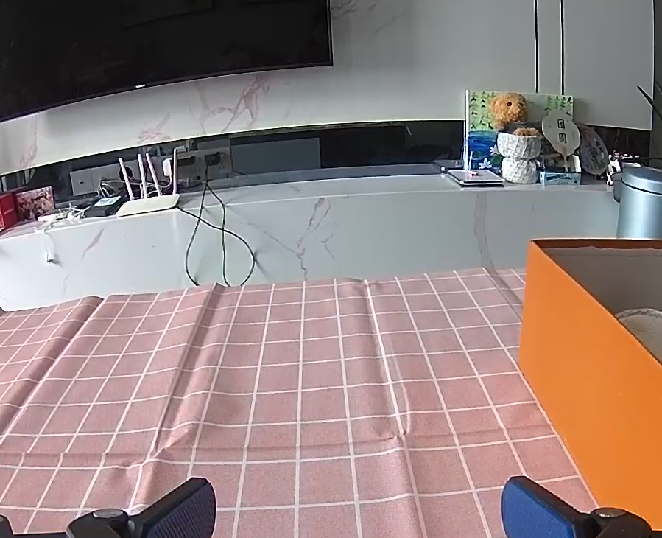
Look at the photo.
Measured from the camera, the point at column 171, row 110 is 1.756 meters away.
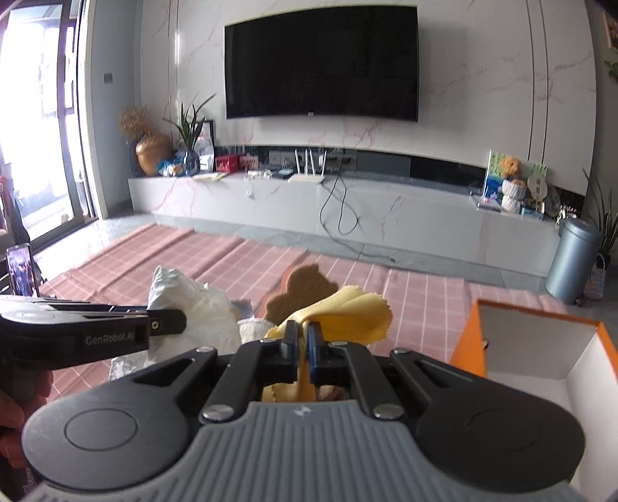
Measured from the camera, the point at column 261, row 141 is 1.830 meters away.
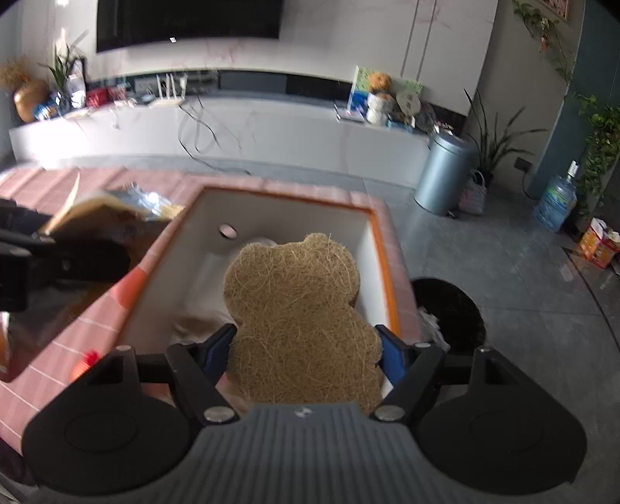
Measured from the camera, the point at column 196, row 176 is 0.563 meters away.
